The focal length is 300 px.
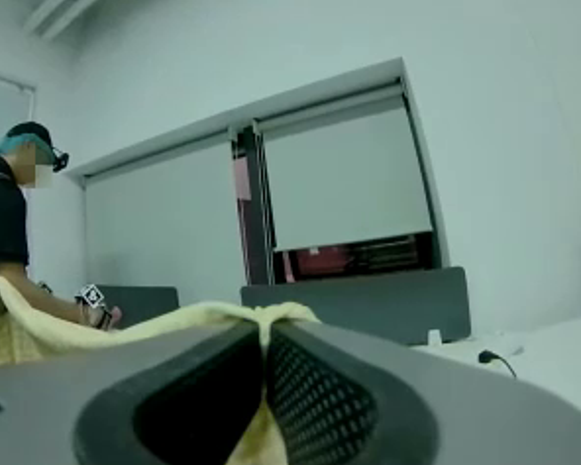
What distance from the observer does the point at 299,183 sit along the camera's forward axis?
132.7 cm

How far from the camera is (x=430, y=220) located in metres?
1.153

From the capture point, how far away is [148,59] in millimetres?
1412

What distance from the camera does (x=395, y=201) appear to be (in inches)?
46.95

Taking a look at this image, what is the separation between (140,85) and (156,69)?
0.453 feet

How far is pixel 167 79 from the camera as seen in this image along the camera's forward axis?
4.450ft

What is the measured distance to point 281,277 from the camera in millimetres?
1391

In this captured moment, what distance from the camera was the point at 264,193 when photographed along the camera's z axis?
1.376m

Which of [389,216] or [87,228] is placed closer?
[389,216]

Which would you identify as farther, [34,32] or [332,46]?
[34,32]

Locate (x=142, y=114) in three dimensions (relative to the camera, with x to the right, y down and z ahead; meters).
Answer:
(-0.815, -0.623, 1.425)

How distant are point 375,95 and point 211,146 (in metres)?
0.837

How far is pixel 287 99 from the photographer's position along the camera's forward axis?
1191 millimetres

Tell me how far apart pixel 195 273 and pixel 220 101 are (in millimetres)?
863

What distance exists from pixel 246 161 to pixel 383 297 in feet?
2.872

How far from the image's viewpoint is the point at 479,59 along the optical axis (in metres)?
0.861

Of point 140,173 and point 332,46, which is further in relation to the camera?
point 140,173

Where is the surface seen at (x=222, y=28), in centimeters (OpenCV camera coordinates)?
(-33.4, -100.2, 122.9)

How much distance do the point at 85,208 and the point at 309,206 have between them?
1585mm

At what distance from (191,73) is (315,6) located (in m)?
0.690

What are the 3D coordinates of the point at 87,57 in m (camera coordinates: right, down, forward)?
(-1.499, -1.224, 1.653)
